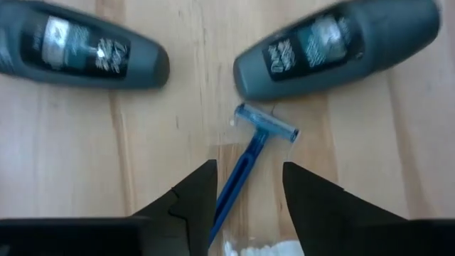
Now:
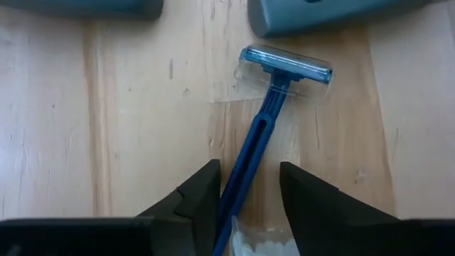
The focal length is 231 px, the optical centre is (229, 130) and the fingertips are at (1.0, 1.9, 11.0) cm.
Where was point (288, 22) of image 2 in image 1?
[261, 93]
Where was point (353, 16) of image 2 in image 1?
[310, 91]
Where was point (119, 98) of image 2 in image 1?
[140, 141]
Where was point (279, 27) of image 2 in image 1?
[255, 96]
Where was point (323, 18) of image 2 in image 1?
[286, 91]
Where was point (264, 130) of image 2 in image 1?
[246, 166]
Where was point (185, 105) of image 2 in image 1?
[189, 148]
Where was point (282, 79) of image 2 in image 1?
[260, 131]
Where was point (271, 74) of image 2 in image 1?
[255, 126]
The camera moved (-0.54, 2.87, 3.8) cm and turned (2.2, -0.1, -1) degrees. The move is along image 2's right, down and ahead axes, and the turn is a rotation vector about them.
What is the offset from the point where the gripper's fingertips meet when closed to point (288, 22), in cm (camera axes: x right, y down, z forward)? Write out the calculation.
In image 1: (261, 93)
Lens distortion: small
Without the rotation = (261, 93) rotated by (-2.2, 0.1, 1) degrees = (262, 103)
Disparity in y = 103 - 22 = 81 px
Pixels from centre = 103 - 130 = -27 px
Depth = (focal length * move down - pixels from centre * move ahead) / disparity = (231 * 2.87 - (-27) * 3.8) / 81 = (662.97 - (-102.6)) / 81 = 765.57 / 81 = 9.5 cm
Right of the camera = (x - centre x) * depth / focal length = (288 - 229) * 9.5 / 231 = 2.4 cm
Down from the camera = (y - centre y) * depth / focal length = (22 - 130) * 9.5 / 231 = -4.4 cm
From the fingertips = (right, down, depth) - fingertips = (2.4, -4.4, 9.5) - (1.0, 1.9, 11.0) = (1.4, -6.3, -1.5) cm
Would closing now pinch that exact spot? no
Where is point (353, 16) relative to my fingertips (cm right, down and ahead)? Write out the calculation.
In image 1: (310, 91)
Lens distortion: small
Without the rotation = (310, 91) rotated by (-2.2, 0.1, 1) degrees = (311, 101)
Disparity in y = 101 - 16 = 85 px
Pixels from centre = 101 - 130 = -29 px
Depth = (focal length * move down - pixels from centre * move ahead) / disparity = (231 * 2.87 - (-29) * 3.8) / 85 = (662.97 - (-110.2)) / 85 = 773.17 / 85 = 9.1 cm
Right of the camera = (x - centre x) * depth / focal length = (353 - 229) * 9.1 / 231 = 4.9 cm
Down from the camera = (y - centre y) * depth / focal length = (16 - 130) * 9.1 / 231 = -4.5 cm
From the fingertips = (right, down, depth) - fingertips = (4.9, -4.5, 9.1) - (1.0, 1.9, 11.0) = (3.9, -6.4, -1.9) cm
Would closing now pinch that exact spot? no
